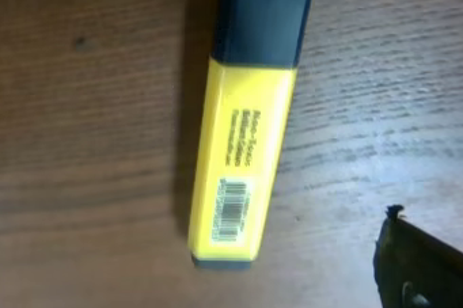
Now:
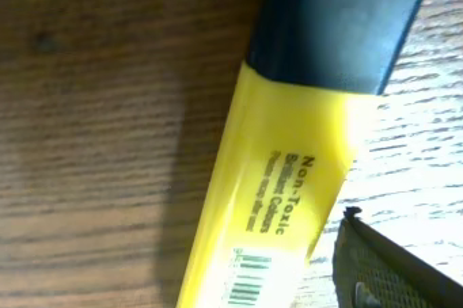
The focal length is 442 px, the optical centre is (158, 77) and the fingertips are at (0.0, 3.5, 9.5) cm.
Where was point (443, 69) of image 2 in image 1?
[342, 56]
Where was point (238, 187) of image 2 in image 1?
[215, 137]
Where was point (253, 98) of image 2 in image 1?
[217, 78]
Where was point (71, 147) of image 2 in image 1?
[99, 115]
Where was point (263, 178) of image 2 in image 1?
[231, 129]
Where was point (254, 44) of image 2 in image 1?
[215, 43]
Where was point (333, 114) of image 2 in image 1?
[267, 83]
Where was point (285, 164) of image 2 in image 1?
[243, 118]
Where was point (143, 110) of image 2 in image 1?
[147, 88]
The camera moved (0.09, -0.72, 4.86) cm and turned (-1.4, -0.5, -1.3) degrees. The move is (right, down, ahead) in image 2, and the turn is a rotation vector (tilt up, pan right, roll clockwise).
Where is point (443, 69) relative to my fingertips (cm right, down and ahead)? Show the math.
Match in image 1: (342, 56)
Lens distortion: small
With the camera's turn undone = (342, 56) rotated by (1.4, 0.5, 1.3) degrees = (347, 49)
Disparity in x = 347 - 443 = -96 px
Pixels from centre = 347 - 158 = 189 px
Depth = (focal length * move right - pixels from centre * move ahead) / disparity = (442 * 0.09 - 189 * 4.86) / (-96) = (39.78 - 918.54) / (-96) = -878.76 / (-96) = 9.2 cm
Right of the camera = (x - centre x) * depth / focal length = (443 - 158) * 9.2 / 442 = 5.9 cm
Down from the camera = (y - centre y) * depth / focal length = (69 - 77) * 9.2 / 442 = -0.2 cm
From the fingertips = (right, down, depth) - fingertips = (5.9, -0.2, 9.2) - (0.0, 3.5, 9.5) = (5.9, -3.7, -0.3) cm
Is that point where the fingertips would close? no
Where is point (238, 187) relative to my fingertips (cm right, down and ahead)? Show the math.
Match in image 1: (215, 137)
Lens distortion: small
With the camera's turn undone = (215, 137) rotated by (1.4, 0.5, 1.3) degrees = (217, 127)
Disparity in y = 127 - 187 = -60 px
Pixels from centre = 127 - 77 = 50 px
Depth = (focal length * move down - pixels from centre * move ahead) / disparity = (442 * (-0.72) - 50 * 4.86) / (-60) = (-318.24 - 243) / (-60) = -561.24 / (-60) = 9.4 cm
Right of the camera = (x - centre x) * depth / focal length = (238 - 158) * 9.4 / 442 = 1.7 cm
Down from the camera = (y - centre y) * depth / focal length = (187 - 77) * 9.4 / 442 = 2.3 cm
From the fingertips = (right, down, depth) - fingertips = (1.7, 2.3, 9.4) - (0.0, 3.5, 9.5) = (1.7, -1.2, -0.1) cm
Is that point where the fingertips would close? maybe
